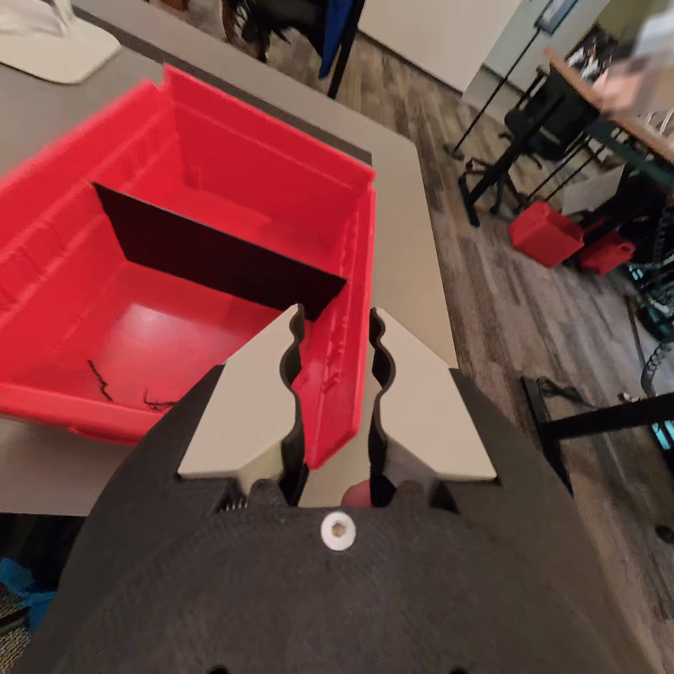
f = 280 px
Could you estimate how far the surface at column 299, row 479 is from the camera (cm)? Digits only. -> 17.5
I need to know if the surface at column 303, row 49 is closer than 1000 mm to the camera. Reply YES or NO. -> NO
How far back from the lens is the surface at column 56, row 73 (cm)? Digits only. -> 33.2
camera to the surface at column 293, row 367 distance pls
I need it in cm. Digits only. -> 10.5
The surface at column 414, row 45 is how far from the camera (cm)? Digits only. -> 342.7
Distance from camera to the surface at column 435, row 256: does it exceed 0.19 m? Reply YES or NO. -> YES
